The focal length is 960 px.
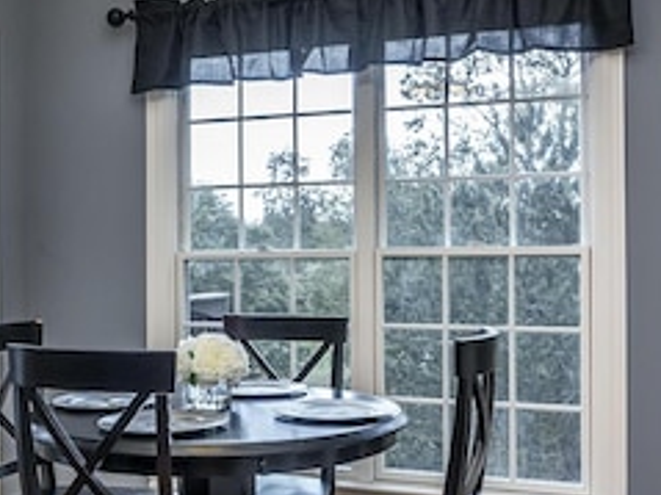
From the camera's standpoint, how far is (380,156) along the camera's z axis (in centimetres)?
370

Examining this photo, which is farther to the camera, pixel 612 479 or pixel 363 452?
pixel 612 479

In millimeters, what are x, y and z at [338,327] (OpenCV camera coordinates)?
(22, 275, 3281)

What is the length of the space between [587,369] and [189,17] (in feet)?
6.54

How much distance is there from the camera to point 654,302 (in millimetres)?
3376

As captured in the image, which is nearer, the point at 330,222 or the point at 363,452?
the point at 363,452

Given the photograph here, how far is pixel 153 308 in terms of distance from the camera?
390cm

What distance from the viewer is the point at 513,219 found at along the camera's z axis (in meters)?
3.54

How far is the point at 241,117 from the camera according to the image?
3.87 m

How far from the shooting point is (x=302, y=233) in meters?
3.80

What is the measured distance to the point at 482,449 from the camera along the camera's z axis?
2.42 meters

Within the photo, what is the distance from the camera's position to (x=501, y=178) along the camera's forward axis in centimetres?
355

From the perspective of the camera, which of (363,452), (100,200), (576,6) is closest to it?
(363,452)

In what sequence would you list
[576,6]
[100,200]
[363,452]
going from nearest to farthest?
1. [363,452]
2. [576,6]
3. [100,200]

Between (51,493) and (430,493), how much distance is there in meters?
1.58

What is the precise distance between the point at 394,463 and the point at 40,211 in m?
1.84

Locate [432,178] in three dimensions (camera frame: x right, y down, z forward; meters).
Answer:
(0.37, -0.25, 3.64)

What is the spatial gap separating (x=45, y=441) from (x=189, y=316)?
171cm

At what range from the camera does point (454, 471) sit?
2.24 m

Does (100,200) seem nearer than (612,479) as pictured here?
No

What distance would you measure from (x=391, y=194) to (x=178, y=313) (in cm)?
99

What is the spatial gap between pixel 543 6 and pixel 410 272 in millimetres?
1035

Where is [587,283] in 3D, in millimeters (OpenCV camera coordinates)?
(877, 128, 3440)
